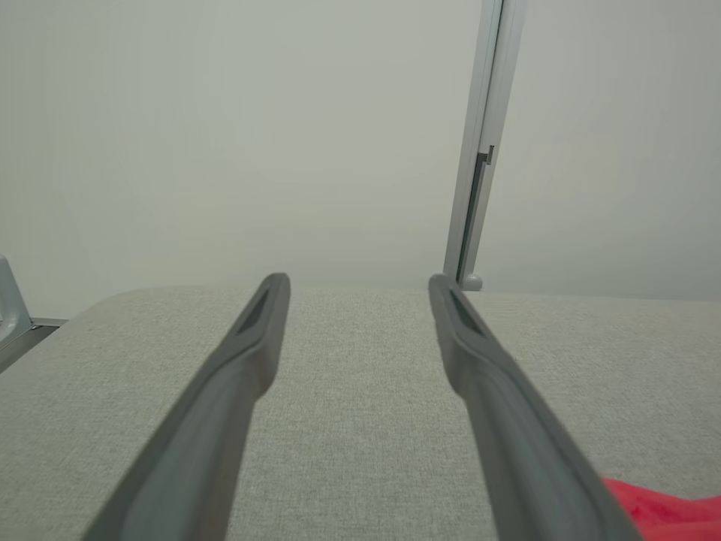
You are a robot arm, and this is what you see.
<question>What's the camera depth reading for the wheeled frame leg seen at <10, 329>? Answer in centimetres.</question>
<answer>The wheeled frame leg seen at <10, 329> sits about 85.9 centimeters away.</answer>
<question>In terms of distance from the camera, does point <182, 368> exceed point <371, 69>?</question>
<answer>No.</answer>
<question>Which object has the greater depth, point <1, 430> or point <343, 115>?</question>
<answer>That would be point <343, 115>.</answer>
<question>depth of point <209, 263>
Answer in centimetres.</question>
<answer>Its depth is about 79.9 centimeters.</answer>
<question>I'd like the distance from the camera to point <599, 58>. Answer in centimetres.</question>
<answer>It's 58.4 centimeters away.</answer>
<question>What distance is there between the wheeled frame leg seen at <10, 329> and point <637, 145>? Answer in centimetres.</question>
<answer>Straight line: 140.2 centimeters.</answer>
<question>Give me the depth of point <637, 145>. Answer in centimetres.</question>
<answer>Somewhere near 64.2 centimeters.</answer>
